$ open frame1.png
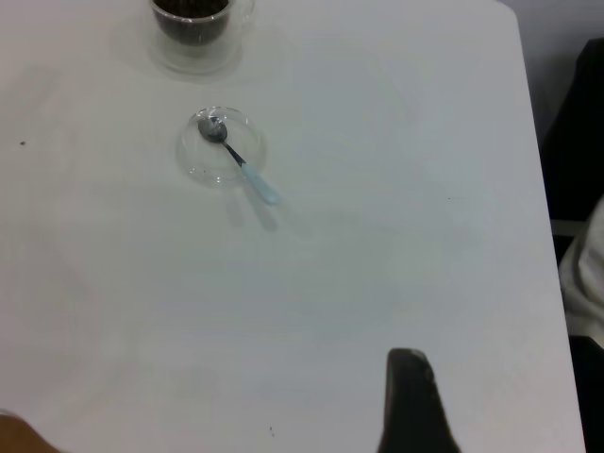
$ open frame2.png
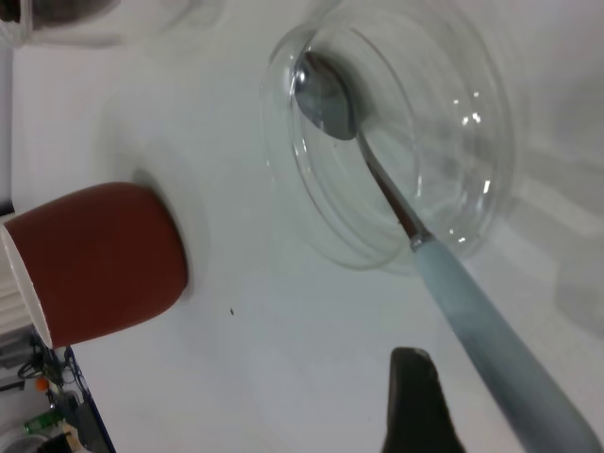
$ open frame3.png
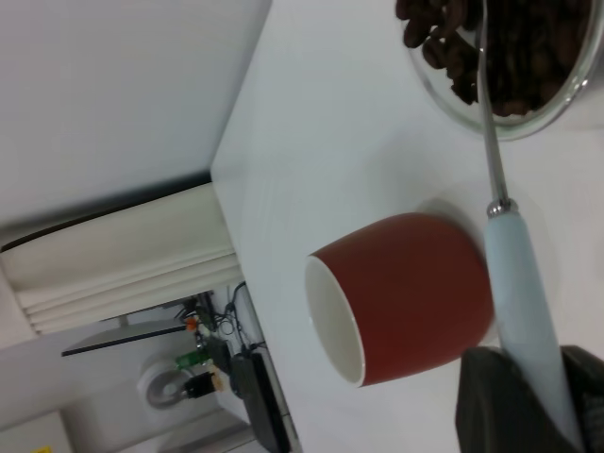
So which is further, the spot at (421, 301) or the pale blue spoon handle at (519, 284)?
The spot at (421, 301), I'd say.
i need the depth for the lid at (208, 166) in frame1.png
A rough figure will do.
Looks like 552 mm.
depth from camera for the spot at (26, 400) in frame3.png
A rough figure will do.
Estimated at 2671 mm.
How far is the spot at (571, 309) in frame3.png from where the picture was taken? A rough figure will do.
Close to 277 mm.
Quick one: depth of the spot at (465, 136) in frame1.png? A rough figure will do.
Close to 608 mm.
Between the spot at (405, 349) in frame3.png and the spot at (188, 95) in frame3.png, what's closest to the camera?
It's the spot at (405, 349) in frame3.png.
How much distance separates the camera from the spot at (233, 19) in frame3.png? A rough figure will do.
Roughly 523 mm.
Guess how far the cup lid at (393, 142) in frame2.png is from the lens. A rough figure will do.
About 185 mm from the camera.
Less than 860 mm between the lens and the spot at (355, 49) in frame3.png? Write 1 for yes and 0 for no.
1
